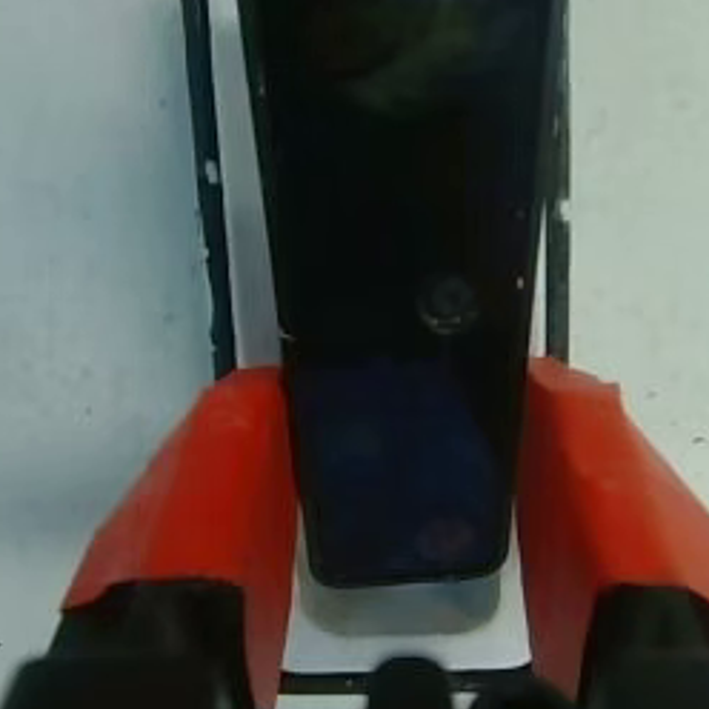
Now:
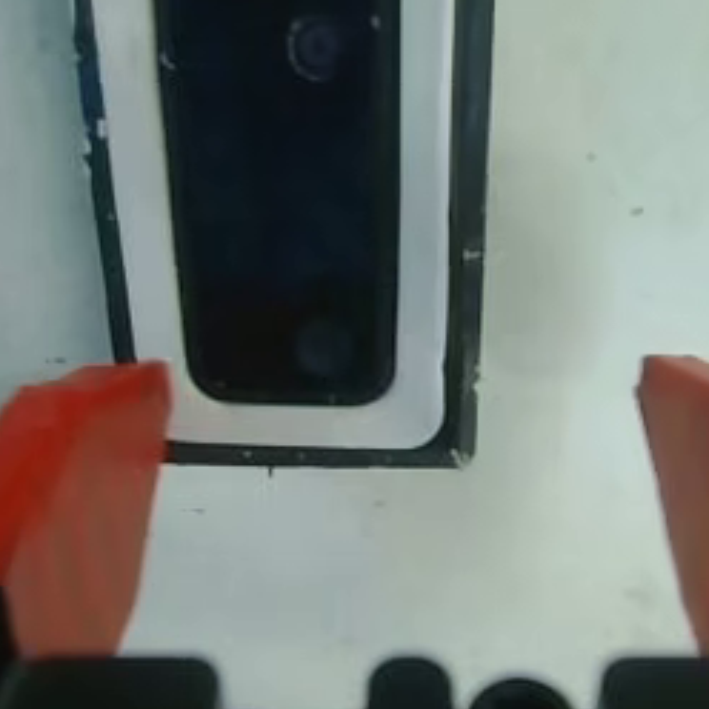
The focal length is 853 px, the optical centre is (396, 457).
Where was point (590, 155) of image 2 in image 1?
[651, 394]
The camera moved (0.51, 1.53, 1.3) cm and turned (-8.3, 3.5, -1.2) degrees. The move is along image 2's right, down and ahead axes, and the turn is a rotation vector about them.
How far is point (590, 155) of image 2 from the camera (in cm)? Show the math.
Same point in image 1: (651, 394)
Lens distortion: small
Without the rotation = (651, 394) rotated by (8.3, -3.5, 1.2) degrees = (602, 274)
Parallax in y = 274 - 155 = 119 px
Pixels from centre = 274 - 457 = -183 px
Depth = (focal length × move down - pixels from centre × move ahead) / parallax = (853 × 1.53 - (-183) × 1.3) / 119 = (1305.09 - (-237.9)) / 119 = 1542.99 / 119 = 13.0 cm
